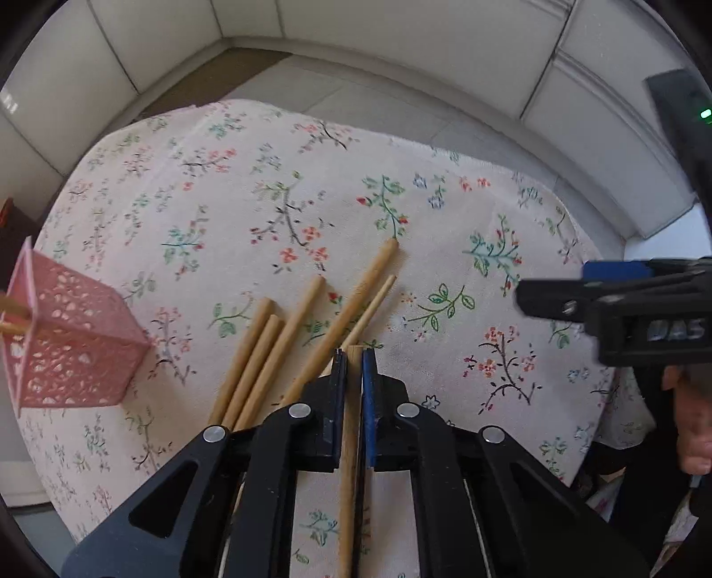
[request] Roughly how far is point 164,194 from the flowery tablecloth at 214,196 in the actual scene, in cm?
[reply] 6.0
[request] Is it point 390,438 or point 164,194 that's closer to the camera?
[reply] point 390,438
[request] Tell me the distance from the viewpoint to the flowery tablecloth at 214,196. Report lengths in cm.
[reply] 17.9
